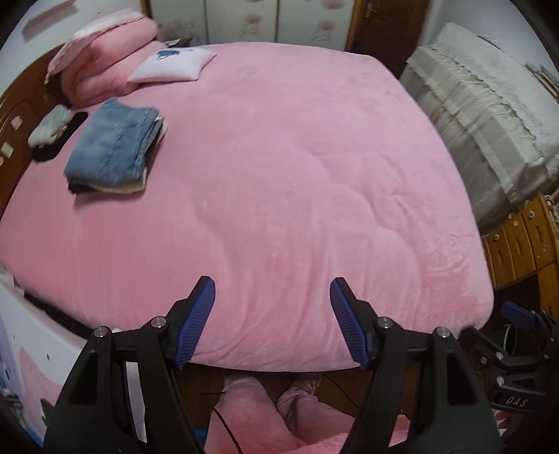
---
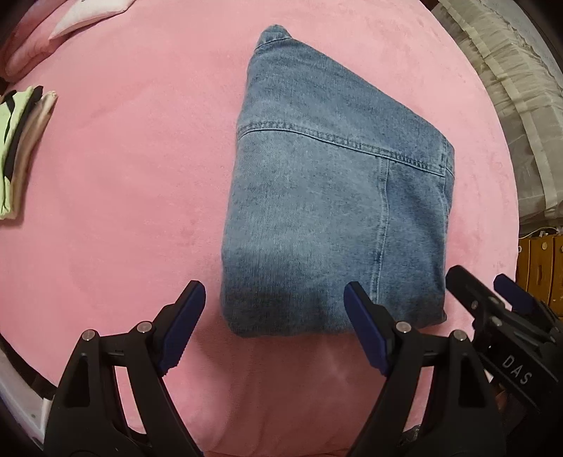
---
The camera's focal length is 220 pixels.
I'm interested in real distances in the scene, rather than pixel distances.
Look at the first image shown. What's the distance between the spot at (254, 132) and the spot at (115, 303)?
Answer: 64.0 centimetres
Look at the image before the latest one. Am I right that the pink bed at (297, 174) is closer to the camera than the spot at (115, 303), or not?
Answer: no
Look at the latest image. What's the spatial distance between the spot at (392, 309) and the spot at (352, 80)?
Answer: 30.3 centimetres
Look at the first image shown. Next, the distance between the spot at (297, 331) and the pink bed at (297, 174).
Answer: 39.2 centimetres
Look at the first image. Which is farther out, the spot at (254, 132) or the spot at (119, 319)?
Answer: the spot at (254, 132)
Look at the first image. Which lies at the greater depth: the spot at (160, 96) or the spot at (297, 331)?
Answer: the spot at (160, 96)
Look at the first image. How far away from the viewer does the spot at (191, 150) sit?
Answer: 60.2 centimetres
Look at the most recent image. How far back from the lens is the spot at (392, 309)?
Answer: 21.3 centimetres
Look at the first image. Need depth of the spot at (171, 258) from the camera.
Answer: 44.1 centimetres
